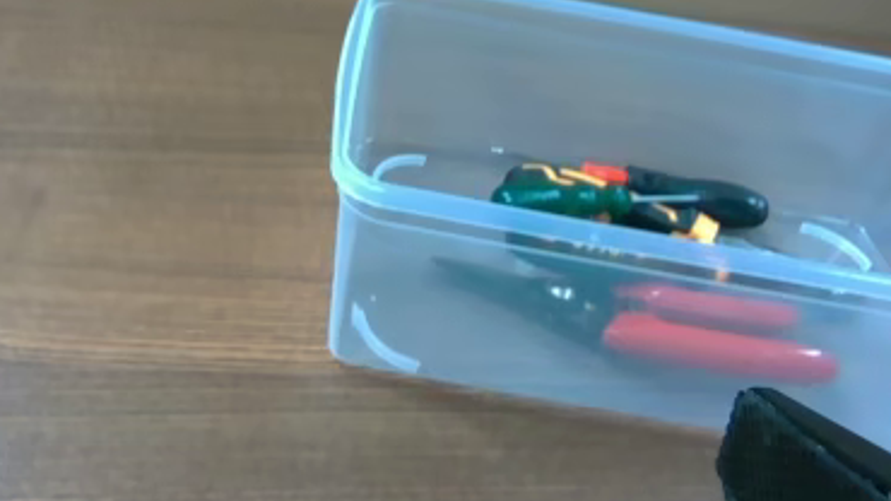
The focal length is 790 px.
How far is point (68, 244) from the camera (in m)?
0.337
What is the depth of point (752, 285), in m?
0.250
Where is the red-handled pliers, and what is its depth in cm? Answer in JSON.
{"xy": [651, 319], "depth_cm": 27.0}
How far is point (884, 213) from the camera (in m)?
0.419
